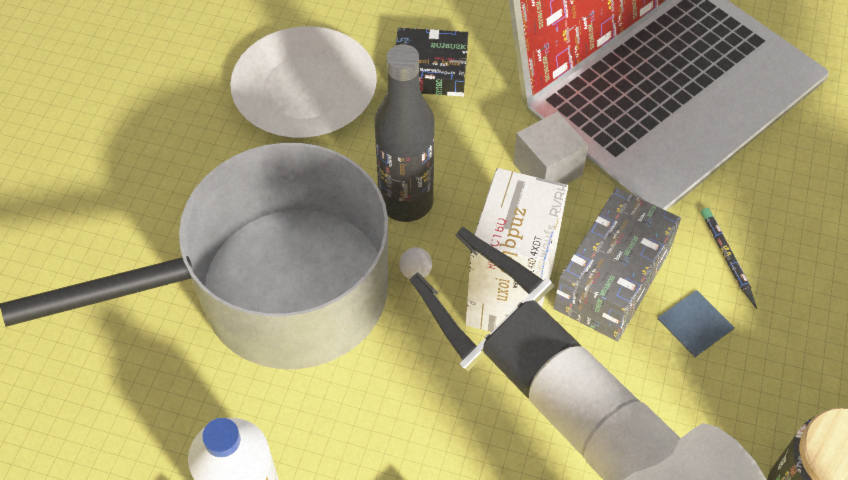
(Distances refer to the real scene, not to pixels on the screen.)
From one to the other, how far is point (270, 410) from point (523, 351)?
0.365 meters

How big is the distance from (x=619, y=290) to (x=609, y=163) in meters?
0.204

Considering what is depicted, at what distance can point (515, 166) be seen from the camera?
4.080 feet

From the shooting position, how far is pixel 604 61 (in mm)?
1312

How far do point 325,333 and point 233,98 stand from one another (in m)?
0.357

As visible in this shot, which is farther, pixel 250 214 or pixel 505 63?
pixel 505 63

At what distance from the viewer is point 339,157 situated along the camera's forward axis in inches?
43.65

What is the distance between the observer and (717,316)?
113.6 centimetres

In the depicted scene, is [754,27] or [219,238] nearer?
[219,238]

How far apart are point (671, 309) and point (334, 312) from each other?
1.167 ft

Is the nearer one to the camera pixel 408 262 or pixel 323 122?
pixel 408 262

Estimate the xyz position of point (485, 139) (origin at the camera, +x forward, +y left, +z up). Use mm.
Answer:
(1264, -70, 115)

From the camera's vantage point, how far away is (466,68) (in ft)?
4.338

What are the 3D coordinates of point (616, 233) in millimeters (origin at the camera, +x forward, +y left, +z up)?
(1114, -194, 7)

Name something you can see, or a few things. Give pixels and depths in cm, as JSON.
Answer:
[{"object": "bottle", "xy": [231, 452], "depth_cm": 91.3}, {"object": "ball", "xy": [415, 262], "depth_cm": 113.7}]

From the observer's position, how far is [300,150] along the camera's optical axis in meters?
1.121

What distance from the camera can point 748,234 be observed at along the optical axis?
119.4cm

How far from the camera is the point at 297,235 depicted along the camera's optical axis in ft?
3.899
